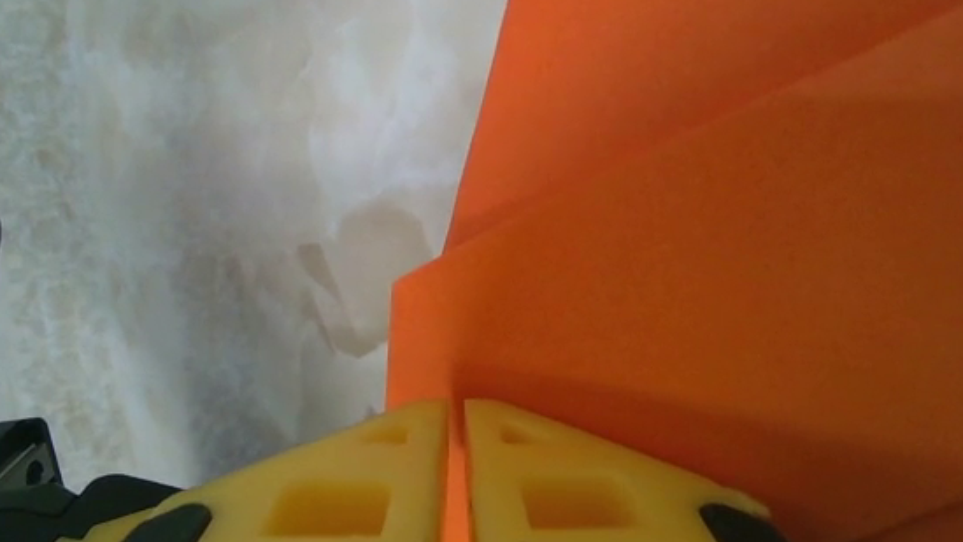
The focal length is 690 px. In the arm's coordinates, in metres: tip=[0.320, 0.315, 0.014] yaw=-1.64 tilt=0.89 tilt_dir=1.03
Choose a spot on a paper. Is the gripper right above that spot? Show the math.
Paper: at (770, 271)
Spot straight below the gripper: (488, 418)
Error right in the image: about 0.040 m
Error up in the image: about 0.029 m
Image right, in the arm's axes = (cos(yaw), sin(yaw)) = (cos(-1.64), sin(-1.64)) = (-0.069, -0.998)
Image up, in the arm's axes = (-sin(yaw), cos(yaw)) = (0.998, -0.069)
Move = error right * image right + error up * image up = 0.040 * (-0.069, -0.998) + 0.029 * (0.998, -0.069) = (0.026, -0.042) m
Goal = tip + move = (0.320, 0.315) + (0.026, -0.042) = (0.346, 0.273) m
Distance to move = sqrt(0.026^2 + (-0.042)^2) = 0.049 m
Lined up (within 0.02 m)? 0.049 >= 0.02, so no
